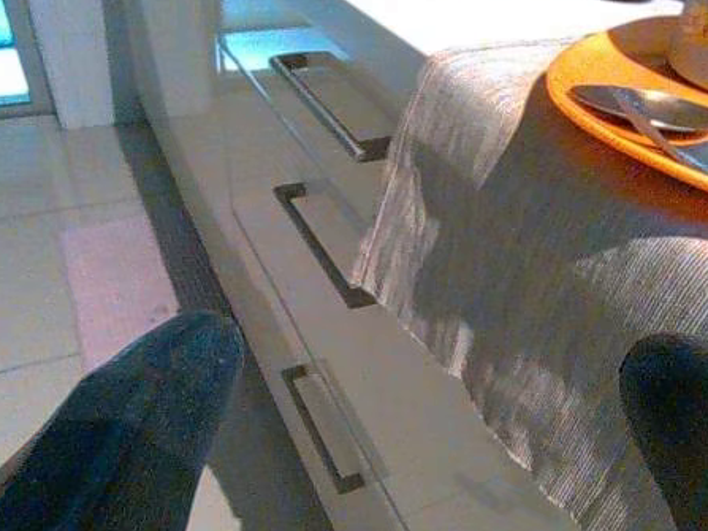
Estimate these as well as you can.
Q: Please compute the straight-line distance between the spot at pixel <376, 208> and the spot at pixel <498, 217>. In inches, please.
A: 4 inches
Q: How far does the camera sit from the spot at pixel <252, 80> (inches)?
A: 27 inches
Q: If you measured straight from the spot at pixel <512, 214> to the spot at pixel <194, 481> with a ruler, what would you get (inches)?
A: 9 inches
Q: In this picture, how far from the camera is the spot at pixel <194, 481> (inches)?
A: 3 inches
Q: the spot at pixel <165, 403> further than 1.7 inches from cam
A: Yes
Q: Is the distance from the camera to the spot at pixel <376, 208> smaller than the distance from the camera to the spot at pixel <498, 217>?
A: No
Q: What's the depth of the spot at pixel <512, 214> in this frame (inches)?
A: 11 inches
